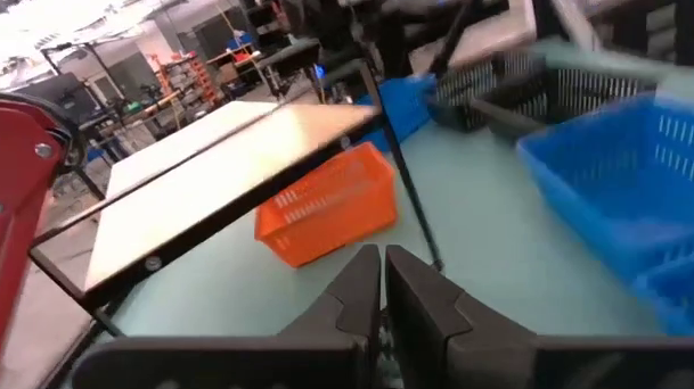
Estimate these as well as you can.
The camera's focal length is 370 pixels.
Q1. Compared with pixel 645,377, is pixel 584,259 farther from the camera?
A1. Yes

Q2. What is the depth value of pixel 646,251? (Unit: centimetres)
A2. Maybe 19.6 centimeters.

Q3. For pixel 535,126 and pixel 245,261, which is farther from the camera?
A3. That's pixel 245,261.

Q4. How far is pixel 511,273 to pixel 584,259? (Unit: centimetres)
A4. The distance is about 4.5 centimeters.

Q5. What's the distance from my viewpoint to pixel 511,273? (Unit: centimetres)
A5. Around 24.6 centimeters.

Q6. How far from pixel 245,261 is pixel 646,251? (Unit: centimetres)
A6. Roughly 35.5 centimeters.

